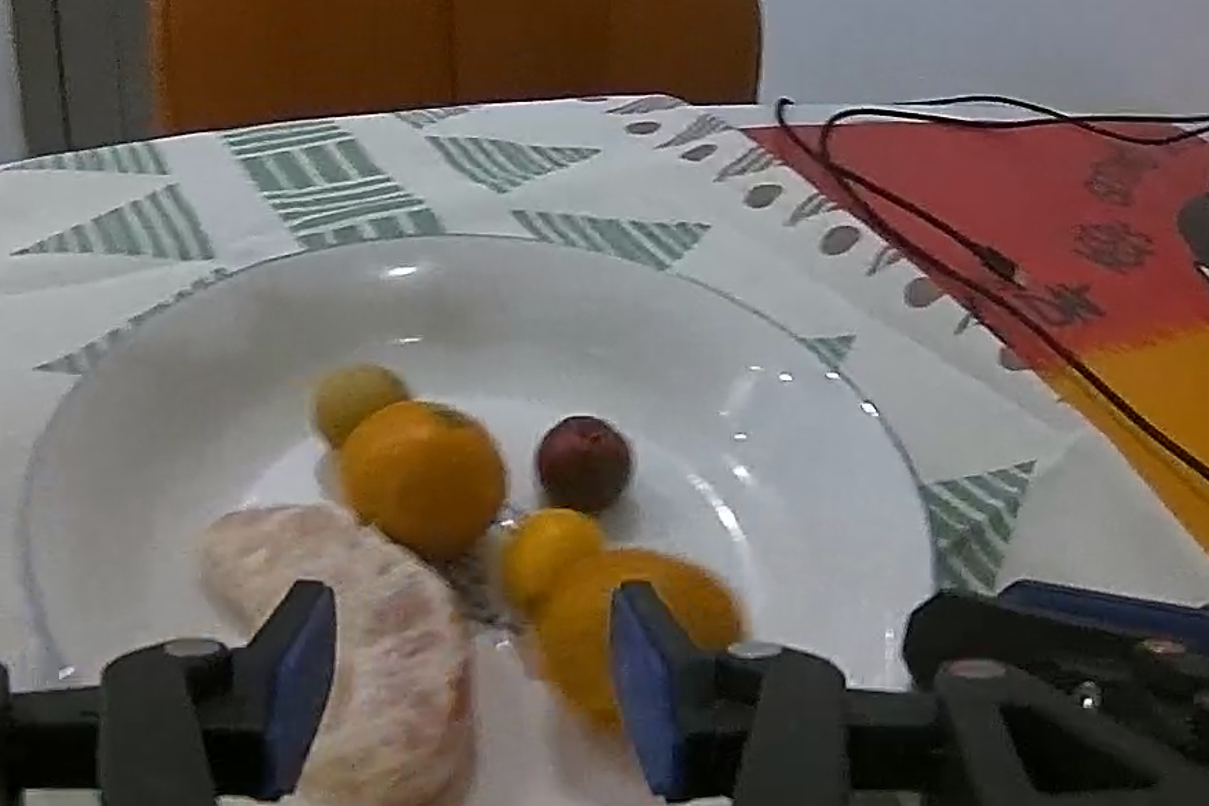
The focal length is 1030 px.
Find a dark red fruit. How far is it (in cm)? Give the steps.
Pixel: (585, 460)
Opposite edges: (535, 453), (630, 476)
Apparent size = sqrt((630 - 535)^2 + (476 - 453)^2) = 98 px
Actual size: about 2.5 cm
Distance from the camera = focal length * actual size / apparent size = 1030 * 2.5 / 98 = 26.3 cm
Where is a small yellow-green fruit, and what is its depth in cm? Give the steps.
Pixel: (357, 396)
Opposite edges: (313, 427), (389, 370)
Apparent size = sqrt((389 - 313)^2 + (427 - 370)^2) = 95 px
Actual size: about 2.5 cm
Distance from the camera = focal length * actual size / apparent size = 1030 * 2.5 / 95 = 27.1 cm
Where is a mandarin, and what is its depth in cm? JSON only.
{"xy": [422, 478], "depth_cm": 23.2}
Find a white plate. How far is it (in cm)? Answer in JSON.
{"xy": [831, 408], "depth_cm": 26.0}
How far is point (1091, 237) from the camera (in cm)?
46.2
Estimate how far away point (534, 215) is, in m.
0.403
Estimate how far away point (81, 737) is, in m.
0.088
